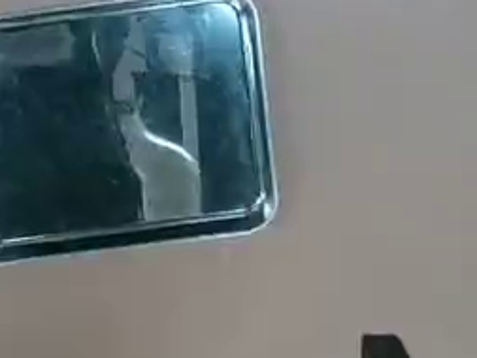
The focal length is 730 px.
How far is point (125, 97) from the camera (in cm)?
59.5
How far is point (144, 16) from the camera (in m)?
0.585
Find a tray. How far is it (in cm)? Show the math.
Pixel: (98, 119)
Edges: (87, 4), (117, 248)
Span in pixels = sqrt((117 - 87)**2 + (248 - 4)**2) = 246 px
Actual span ~ 20.4 cm
Distance from the camera = focal length * actual span / span in pixels = 730 * 20.4 / 246 = 60.5 cm
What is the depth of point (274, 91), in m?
0.603
